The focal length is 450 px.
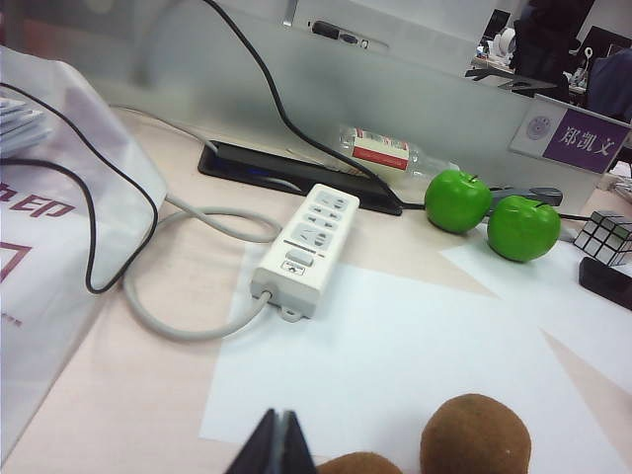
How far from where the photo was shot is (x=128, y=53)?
58.9 centimetres

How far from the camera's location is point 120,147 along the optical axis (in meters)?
0.40

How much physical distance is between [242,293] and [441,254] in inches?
10.31

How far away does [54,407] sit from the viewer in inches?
9.53

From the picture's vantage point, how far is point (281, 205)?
0.52 m

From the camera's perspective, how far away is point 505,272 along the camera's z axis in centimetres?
53.1

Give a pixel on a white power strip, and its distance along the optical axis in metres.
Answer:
(307,248), 0.385 metres

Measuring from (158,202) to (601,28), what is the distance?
6.01m

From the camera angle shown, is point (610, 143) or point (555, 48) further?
point (555, 48)

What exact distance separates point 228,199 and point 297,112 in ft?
0.73

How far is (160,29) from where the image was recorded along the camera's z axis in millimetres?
575

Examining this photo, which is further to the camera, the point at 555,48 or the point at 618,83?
the point at 618,83

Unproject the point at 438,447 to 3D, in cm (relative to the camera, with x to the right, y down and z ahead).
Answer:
(6.2, 11.4, 24.5)

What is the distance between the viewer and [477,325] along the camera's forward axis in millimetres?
420

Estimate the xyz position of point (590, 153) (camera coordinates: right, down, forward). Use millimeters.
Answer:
(422, -135, 717)

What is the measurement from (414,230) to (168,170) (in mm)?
301

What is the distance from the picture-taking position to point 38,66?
42.5 cm

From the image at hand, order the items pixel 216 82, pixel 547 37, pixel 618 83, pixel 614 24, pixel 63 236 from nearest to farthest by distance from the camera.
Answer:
pixel 63 236 < pixel 216 82 < pixel 547 37 < pixel 618 83 < pixel 614 24
